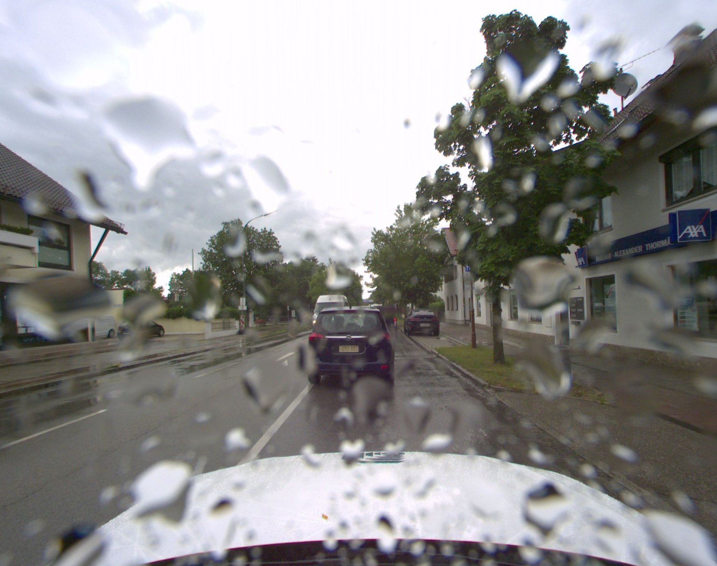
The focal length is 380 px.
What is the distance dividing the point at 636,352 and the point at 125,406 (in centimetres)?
1163

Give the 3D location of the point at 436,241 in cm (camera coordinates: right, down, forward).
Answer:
(749, -386, 3677)

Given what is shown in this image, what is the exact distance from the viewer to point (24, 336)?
52.0ft

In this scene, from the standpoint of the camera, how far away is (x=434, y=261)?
1471 inches

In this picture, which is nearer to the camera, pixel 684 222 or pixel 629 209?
pixel 684 222

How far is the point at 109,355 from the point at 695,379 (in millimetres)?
19767

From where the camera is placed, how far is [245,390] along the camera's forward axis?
7.42m

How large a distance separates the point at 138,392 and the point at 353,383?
449 cm

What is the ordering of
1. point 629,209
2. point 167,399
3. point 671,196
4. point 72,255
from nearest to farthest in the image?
point 167,399 < point 671,196 < point 629,209 < point 72,255

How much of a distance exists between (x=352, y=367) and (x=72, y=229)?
18.2 metres

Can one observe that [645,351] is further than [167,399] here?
Yes

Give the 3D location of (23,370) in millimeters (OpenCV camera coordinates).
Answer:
(-10611, 2784, 12218)

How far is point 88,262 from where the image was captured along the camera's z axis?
19.5 meters

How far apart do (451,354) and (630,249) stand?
216 inches

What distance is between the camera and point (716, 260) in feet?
24.3

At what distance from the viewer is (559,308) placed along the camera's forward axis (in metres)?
14.4

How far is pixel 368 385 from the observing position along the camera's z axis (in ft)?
23.9

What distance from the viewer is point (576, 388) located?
6.71 m

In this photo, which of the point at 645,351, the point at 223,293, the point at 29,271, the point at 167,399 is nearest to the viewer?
the point at 167,399

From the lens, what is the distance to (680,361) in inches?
321

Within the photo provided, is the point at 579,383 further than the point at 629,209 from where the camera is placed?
No

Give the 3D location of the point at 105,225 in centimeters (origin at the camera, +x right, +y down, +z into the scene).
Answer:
(-1257, -275, 1952)

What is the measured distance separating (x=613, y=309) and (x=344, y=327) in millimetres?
8808
